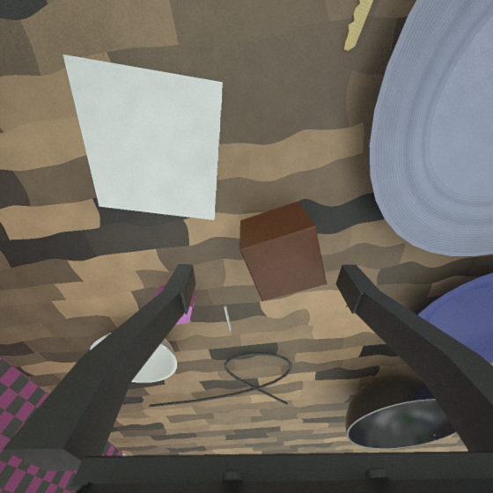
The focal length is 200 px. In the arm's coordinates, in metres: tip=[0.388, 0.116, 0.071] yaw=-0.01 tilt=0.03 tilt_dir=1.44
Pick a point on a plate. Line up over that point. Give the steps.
Plate: at (467, 315)
Spot straight below the gripper: (264, 262)
Offset right in the picture ≈ 0.245 m
Offset up in the picture ≈ -0.109 m
Picture right, in the arm's axes = (cos(yaw), sin(yaw)) = (cos(-0.01), sin(-0.01)) = (1.000, -0.010)
Picture up, in the arm's axes = (-sin(yaw), cos(yaw)) = (0.010, 1.000)
Move = offset right * picture right + offset up * picture up = 0.245 * (1.000, -0.010) + (-0.109) * (0.010, 1.000) = (0.244, -0.111) m
Target = tip + move = (0.388, 0.116) + (0.244, -0.111) = (0.632, 0.005) m
Length of the move = sqrt(0.244^2 + (-0.111)^2) = 0.268 m
Lined up to begin with (within 0.02 m)? 0.268 >= 0.02, so no
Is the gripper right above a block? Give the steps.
Block: at (282, 252)
Spot straight below the gripper: (264, 262)
Offset right in the picture ≈ 0.011 m
Offset up in the picture ≈ 0.008 m
Picture right, in the arm's axes = (cos(yaw), sin(yaw)) = (cos(-0.01), sin(-0.01)) = (1.000, -0.010)
Picture up, in the arm's axes = (-sin(yaw), cos(yaw)) = (0.010, 1.000)
Move = offset right * picture right + offset up * picture up = 0.011 * (1.000, -0.010) + 0.008 * (0.010, 1.000) = (0.011, 0.008) m
Target = tip + move = (0.388, 0.116) + (0.011, 0.008) = (0.399, 0.124) m
Length of the move = sqrt(0.011^2 + 0.008^2) = 0.014 m
Lined up (within 0.02 m)? 0.014 < 0.02, so yes
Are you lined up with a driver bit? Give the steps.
Driver bit: at (227, 317)
Spot straight below the gripper: (264, 262)
Offset right in the picture ≈ -0.033 m
Offset up in the picture ≈ -0.109 m
Picture right, in the arm's axes = (cos(yaw), sin(yaw)) = (cos(-0.01), sin(-0.01)) = (1.000, -0.010)
Picture up, in the arm's axes = (-sin(yaw), cos(yaw)) = (0.010, 1.000)
Move = offset right * picture right + offset up * picture up = -0.033 * (1.000, -0.010) + (-0.109) * (0.010, 1.000) = (-0.034, -0.109) m
Target = tip + move = (0.388, 0.116) + (-0.034, -0.109) = (0.354, 0.007) m
Length of the move = sqrt((-0.034)^2 + (-0.109)^2) = 0.114 m
Lined up (within 0.02 m)? 0.114 >= 0.02, so no
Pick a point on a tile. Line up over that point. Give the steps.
Tile: at (149, 136)
Spot straight below the gripper: (264, 262)
Offset right in the picture ≈ -0.080 m
Offset up in the picture ≈ 0.072 m
Picture right, in the arm's axes = (cos(yaw), sin(yaw)) = (cos(-0.01), sin(-0.01)) = (1.000, -0.010)
Picture up, in the arm's axes = (-sin(yaw), cos(yaw)) = (0.010, 1.000)
Move = offset right * picture right + offset up * picture up = -0.080 * (1.000, -0.010) + 0.072 * (0.010, 1.000) = (-0.079, 0.073) m
Target = tip + move = (0.388, 0.116) + (-0.079, 0.073) = (0.309, 0.189) m
Length of the move = sqrt((-0.079)^2 + 0.073^2) = 0.108 m
Lined up to begin with (within 0.02 m)? 0.108 >= 0.02, so no
